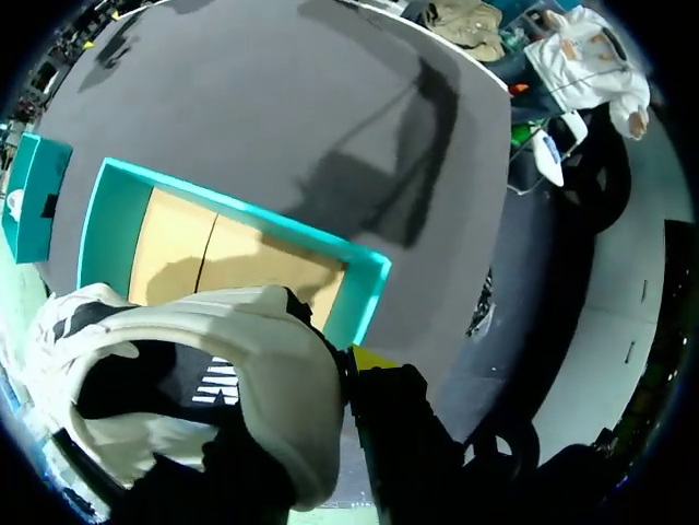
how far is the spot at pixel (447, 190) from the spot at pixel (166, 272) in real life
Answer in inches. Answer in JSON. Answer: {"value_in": 19.8}
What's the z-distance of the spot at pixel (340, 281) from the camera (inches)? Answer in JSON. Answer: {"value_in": 13.8}
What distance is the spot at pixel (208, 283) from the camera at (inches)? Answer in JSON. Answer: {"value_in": 12.2}
